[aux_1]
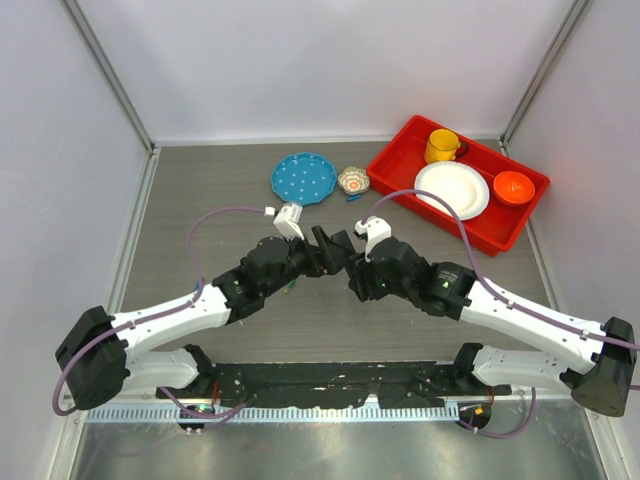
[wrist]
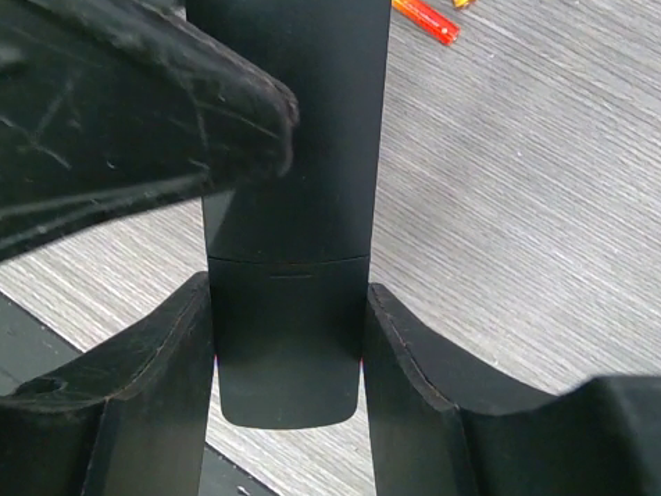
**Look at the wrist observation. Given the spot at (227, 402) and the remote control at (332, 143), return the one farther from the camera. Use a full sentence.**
In terms of distance to the camera, between the spot at (227, 402) and the remote control at (332, 143) the larger belongs to the spot at (227, 402).

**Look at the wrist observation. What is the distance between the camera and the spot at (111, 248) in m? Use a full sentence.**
As far as I can tell, the spot at (111, 248) is 0.315m from the camera.

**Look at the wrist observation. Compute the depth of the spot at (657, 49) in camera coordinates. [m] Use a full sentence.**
The range from the camera to the spot at (657, 49) is 0.277m.

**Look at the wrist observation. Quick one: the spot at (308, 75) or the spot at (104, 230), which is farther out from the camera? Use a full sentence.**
From the camera's viewpoint, the farther of the spot at (104, 230) and the spot at (308, 75) is the spot at (104, 230).

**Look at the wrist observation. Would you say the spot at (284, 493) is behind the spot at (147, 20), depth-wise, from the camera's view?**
yep

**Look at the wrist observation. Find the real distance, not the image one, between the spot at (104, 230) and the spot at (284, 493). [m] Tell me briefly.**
Straight-line distance, the spot at (104, 230) to the spot at (284, 493): 0.185m.

